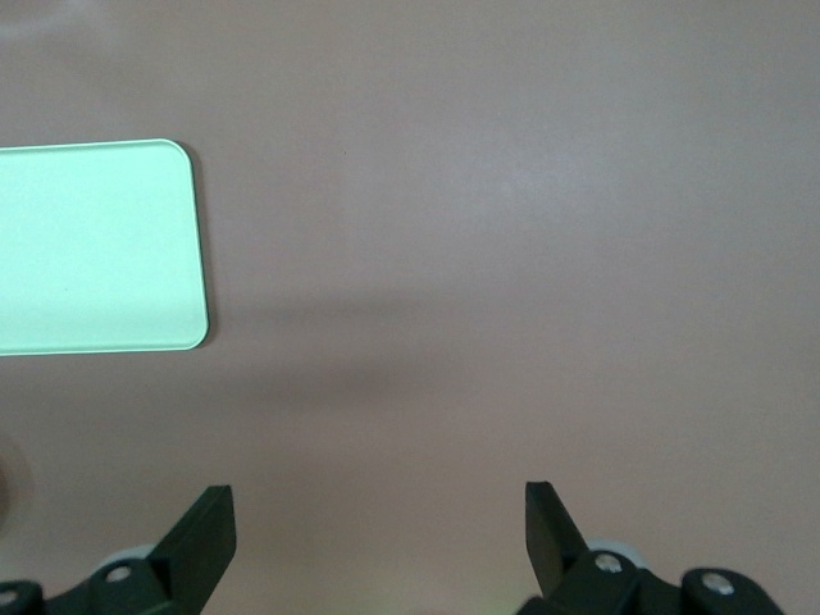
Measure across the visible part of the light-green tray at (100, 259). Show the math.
Actual size ≈ 26.9 cm
Edges: (97, 144), (104, 352)
Size in pixels = √((104 - 97)² + (352 - 144)²) = 208 px
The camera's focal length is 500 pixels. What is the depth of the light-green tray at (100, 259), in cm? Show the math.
Distance = focal length × actual size / size in pixels = 500 × 26.9 / 208 = 64.7 cm
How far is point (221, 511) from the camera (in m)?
0.138
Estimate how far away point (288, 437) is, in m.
0.670
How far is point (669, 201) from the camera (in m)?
0.589
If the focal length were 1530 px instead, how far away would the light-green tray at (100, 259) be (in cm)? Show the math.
Distance = focal length × actual size / size in pixels = 1530 × 26.9 / 208 = 197.9 cm
